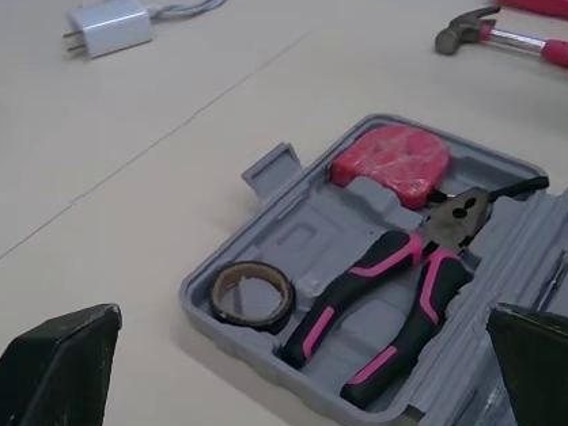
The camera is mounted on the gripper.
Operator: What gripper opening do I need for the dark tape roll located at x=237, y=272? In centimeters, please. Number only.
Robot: 4.2
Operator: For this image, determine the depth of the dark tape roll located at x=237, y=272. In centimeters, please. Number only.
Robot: 27.2
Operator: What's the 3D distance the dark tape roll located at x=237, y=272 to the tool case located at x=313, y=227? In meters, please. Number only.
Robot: 0.054
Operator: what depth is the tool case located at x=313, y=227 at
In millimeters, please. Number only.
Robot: 297
